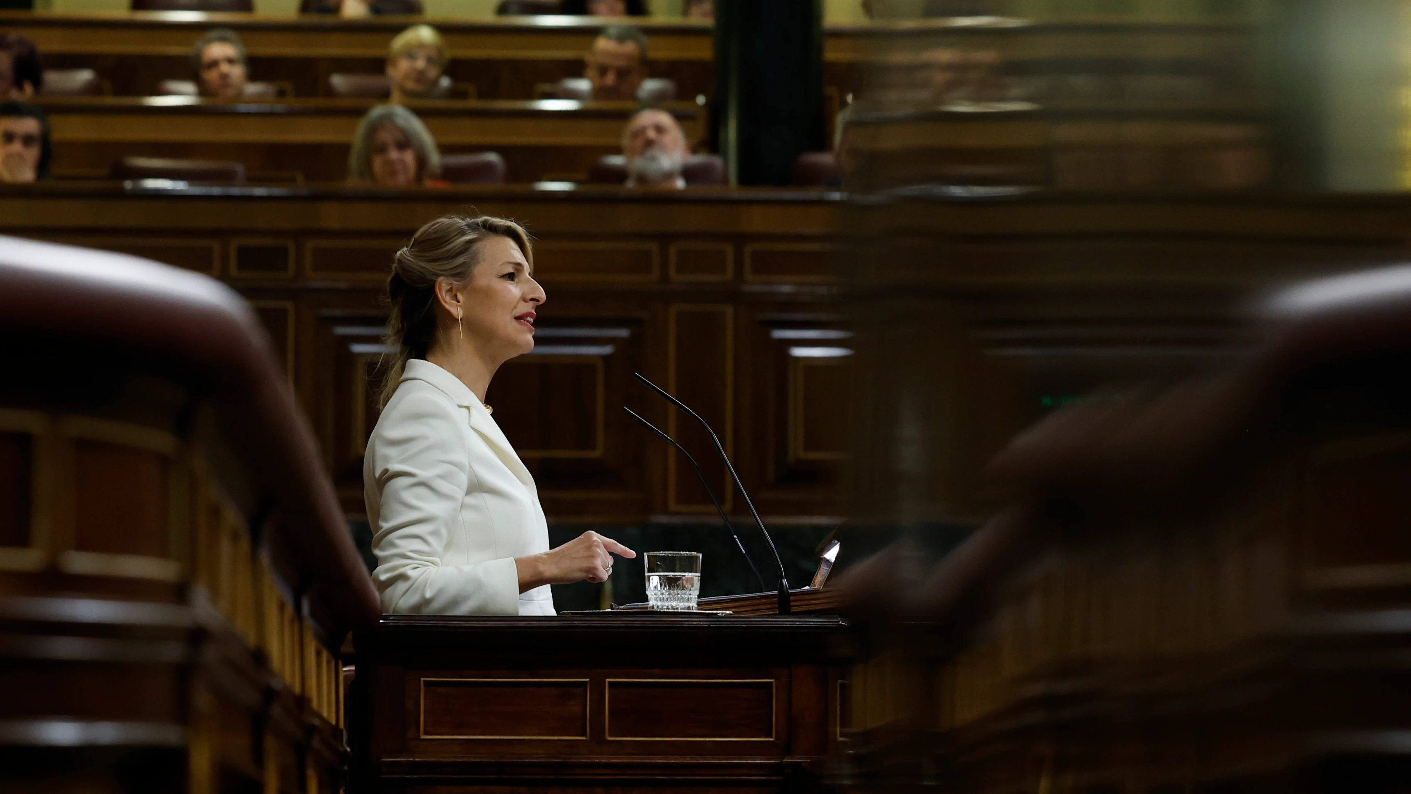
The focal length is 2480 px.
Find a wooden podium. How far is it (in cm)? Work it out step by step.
Pixel: (599, 704)
Edge pixels: (353, 708), (844, 695)
Apparent size = √((844 - 353)² + (708 - 695)²) = 491 px
Actual size ≈ 70.3 cm
Distance from the camera = focal length · actual size / apparent size = 2480 · 70.3 / 491 = 355.1 cm
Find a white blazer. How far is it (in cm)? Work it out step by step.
Pixel: (450, 503)
Edge pixels: (411, 362), (478, 614)
Apparent size = √((478 - 411)² + (614 - 362)²) = 261 px
Actual size ≈ 41.2 cm
Distance from the camera = focal length · actual size / apparent size = 2480 · 41.2 / 261 = 391.5 cm
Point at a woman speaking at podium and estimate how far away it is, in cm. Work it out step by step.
Pixel: (456, 438)
Edge pixels: (450, 215), (473, 614)
Apparent size = √((473 - 450)² + (614 - 215)²) = 400 px
Actual size ≈ 64.0 cm
Distance from the camera = focal length · actual size / apparent size = 2480 · 64.0 / 400 = 396.8 cm
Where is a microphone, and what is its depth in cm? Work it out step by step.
Pixel: (737, 482)
Edge pixels: (638, 372), (788, 612)
Apparent size = √((788 - 638)² + (612 - 372)²) = 283 px
Actual size ≈ 46.4 cm
Distance from the camera = focal length · actual size / apparent size = 2480 · 46.4 / 283 = 406.6 cm
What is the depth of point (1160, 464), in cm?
195.5
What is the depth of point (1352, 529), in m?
1.93
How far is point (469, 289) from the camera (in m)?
4.27
